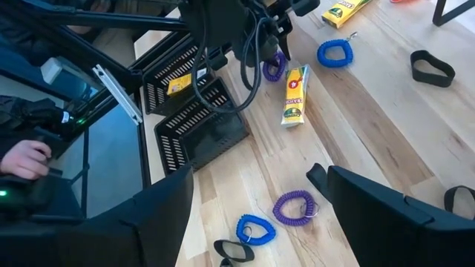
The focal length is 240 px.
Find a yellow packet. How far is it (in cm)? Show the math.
Position in the image: (297, 74)
Edge pixels: (286, 95), (305, 96)
Size in pixels = √((305 - 286)² + (96 - 95)²) = 19 px
Actual size ≈ 2.8 cm
Depth = focal length · actual size / size in pixels = 240 · 2.8 / 19 = 35.4 cm
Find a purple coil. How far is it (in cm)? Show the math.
Position in the image: (297, 193)
Edge pixels: (274, 208), (315, 208)
Size in pixels = 315 - 274 = 41 px
Actual size ≈ 5.4 cm
Depth = focal length · actual size / size in pixels = 240 · 5.4 / 41 = 31.6 cm
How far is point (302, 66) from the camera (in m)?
0.40
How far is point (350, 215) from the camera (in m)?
0.09
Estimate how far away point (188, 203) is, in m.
0.10
